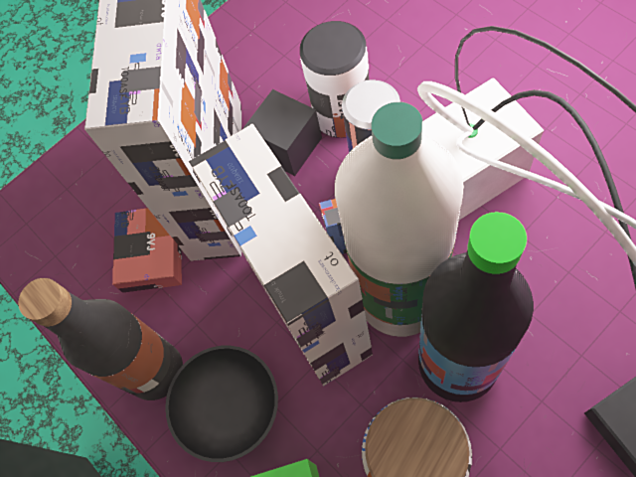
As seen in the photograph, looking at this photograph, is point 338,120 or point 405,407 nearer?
point 405,407

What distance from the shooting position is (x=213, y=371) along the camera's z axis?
2.152 ft

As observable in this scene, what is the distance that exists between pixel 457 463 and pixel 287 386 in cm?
20.5

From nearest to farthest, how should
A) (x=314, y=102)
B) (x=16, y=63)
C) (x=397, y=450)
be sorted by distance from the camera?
(x=397, y=450) → (x=314, y=102) → (x=16, y=63)

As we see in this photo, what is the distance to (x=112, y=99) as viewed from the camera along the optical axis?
1.591 feet

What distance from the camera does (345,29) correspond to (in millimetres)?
659

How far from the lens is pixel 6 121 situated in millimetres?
1868

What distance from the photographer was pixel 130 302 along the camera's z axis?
0.704m

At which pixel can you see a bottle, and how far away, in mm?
(475,311), 425 mm

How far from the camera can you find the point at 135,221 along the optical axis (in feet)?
2.328

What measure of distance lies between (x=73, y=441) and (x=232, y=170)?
1.211m

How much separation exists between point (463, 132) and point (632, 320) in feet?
0.786

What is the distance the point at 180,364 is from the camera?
66.1 centimetres

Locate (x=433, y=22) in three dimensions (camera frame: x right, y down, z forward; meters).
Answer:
(0.139, -0.259, 0.801)

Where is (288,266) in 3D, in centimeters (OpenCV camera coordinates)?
(-2.0, 2.0, 46.2)

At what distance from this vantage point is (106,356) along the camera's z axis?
527 millimetres

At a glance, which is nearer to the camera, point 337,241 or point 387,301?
point 387,301

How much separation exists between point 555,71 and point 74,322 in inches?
22.67
